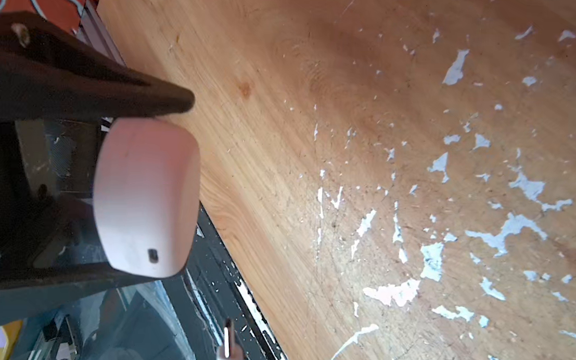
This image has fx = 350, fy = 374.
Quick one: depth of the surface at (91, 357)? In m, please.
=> About 0.531 m.
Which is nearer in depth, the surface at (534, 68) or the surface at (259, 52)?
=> The surface at (534, 68), it seems.
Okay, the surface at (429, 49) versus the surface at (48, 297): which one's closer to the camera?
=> The surface at (48, 297) is in front.
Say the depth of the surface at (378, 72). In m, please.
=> It's roughly 0.269 m from the lens.
